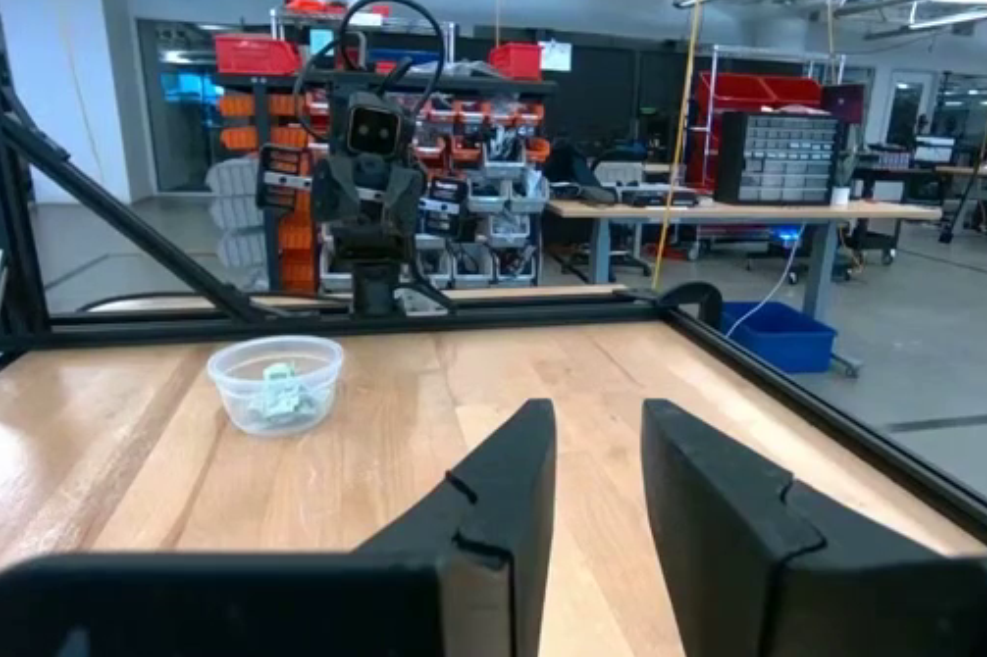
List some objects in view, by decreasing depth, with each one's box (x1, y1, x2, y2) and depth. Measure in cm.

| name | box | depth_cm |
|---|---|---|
| red plastic bin | [697, 73, 775, 112] | 358.8 |
| blue plastic bin | [720, 302, 836, 373] | 275.7 |
| orange storage bin | [220, 94, 255, 118] | 273.2 |
| red plastic bin | [214, 33, 302, 76] | 265.0 |
| wooden workbench | [547, 200, 940, 224] | 246.3 |
| orange storage bin | [526, 137, 551, 163] | 237.2 |
| red plastic bin | [489, 43, 542, 80] | 229.1 |
| clear plastic bowl | [208, 335, 343, 435] | 49.5 |

